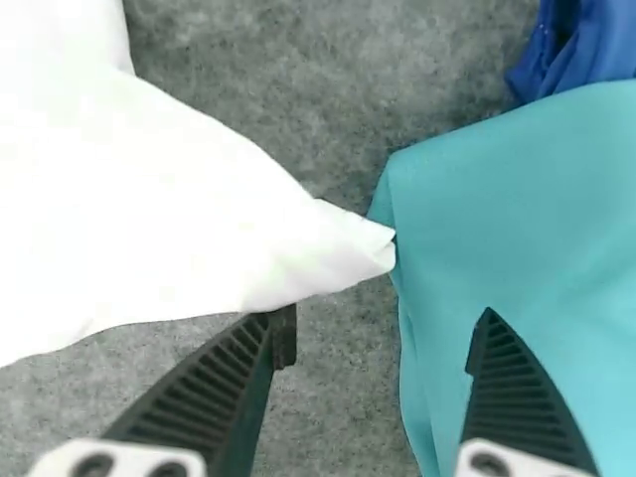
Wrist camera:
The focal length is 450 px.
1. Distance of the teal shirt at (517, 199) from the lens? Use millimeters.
130
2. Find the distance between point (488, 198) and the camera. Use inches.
5.2
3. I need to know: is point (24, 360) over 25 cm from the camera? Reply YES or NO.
NO
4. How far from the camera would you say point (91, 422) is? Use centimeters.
17.7
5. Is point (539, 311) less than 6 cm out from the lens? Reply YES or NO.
NO
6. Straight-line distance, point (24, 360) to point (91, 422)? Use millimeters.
35
